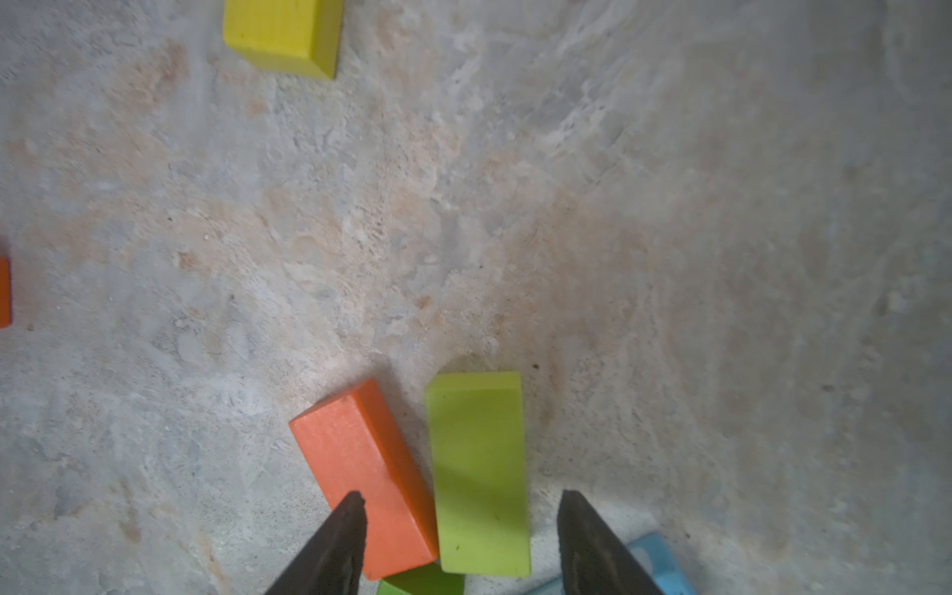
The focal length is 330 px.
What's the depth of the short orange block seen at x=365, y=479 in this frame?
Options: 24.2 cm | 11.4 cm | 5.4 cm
11.4 cm

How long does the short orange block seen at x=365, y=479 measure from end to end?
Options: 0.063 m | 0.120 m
0.063 m

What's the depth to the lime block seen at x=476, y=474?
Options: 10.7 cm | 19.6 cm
10.7 cm

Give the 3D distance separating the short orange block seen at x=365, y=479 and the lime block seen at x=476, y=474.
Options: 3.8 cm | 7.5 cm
3.8 cm

